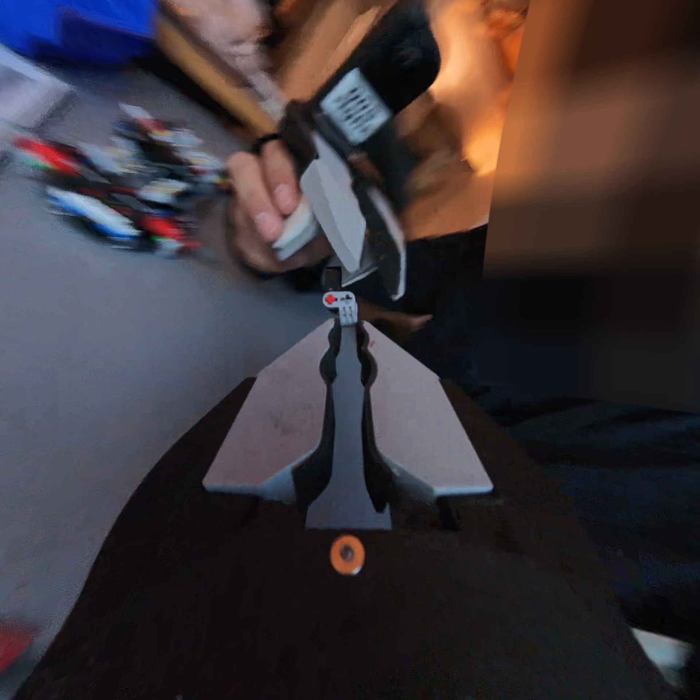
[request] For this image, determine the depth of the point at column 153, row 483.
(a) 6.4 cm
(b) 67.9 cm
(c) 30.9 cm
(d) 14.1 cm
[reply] a
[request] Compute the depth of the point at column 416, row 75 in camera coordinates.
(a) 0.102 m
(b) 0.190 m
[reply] b
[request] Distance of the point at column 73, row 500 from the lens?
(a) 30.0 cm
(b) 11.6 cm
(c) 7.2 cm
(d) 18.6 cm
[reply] b
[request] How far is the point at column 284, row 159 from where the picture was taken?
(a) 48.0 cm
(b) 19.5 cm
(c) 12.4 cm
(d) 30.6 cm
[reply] b
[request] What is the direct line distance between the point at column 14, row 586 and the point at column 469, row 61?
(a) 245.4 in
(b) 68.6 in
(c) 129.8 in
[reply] a
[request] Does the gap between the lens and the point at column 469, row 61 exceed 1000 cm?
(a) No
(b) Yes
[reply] a
